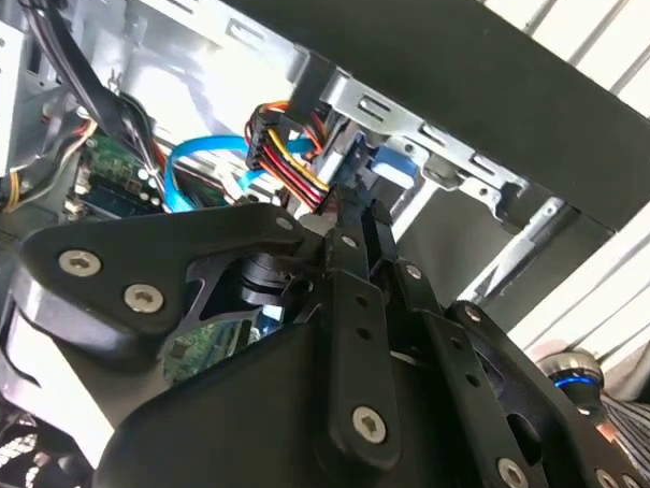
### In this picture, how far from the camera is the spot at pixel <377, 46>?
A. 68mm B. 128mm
B.

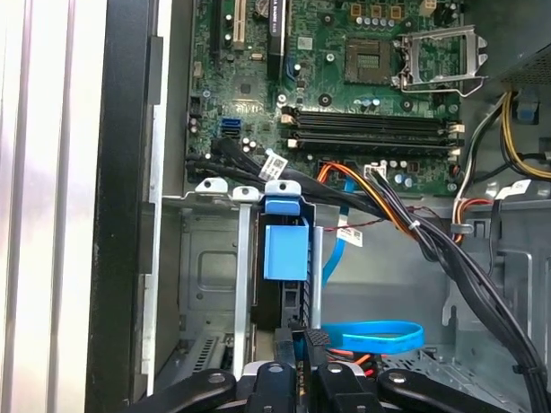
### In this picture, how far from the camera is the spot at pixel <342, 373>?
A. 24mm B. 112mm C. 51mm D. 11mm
B.

